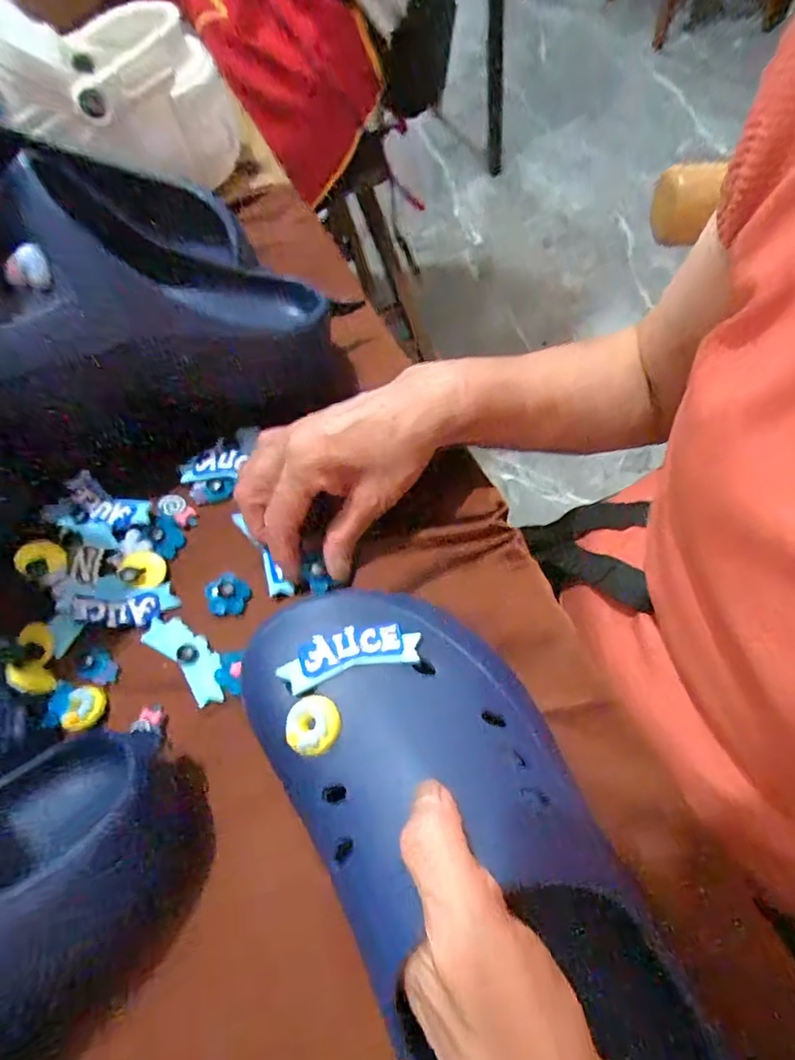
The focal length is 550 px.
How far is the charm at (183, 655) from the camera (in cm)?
31.8
